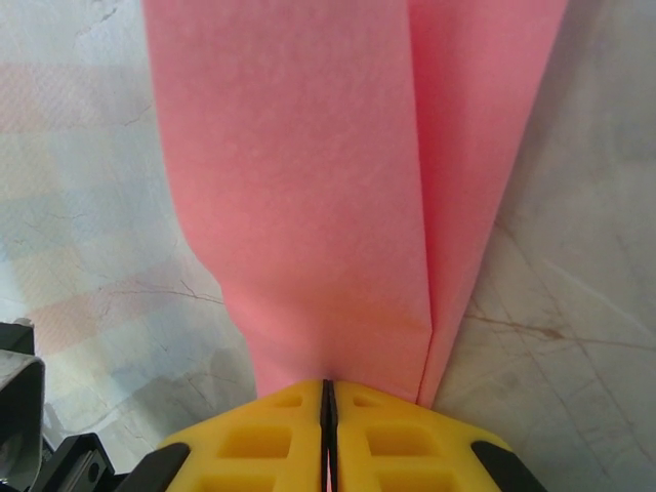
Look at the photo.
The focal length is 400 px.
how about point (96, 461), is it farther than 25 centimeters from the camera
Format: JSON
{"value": false}

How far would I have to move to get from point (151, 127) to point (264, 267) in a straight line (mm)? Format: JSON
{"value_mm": 53}

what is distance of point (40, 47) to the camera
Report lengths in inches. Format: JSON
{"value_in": 5.5}

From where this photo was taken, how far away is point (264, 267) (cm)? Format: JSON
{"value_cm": 9.2}

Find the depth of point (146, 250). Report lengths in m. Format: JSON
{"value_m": 0.134}

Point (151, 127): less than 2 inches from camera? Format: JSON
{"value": false}

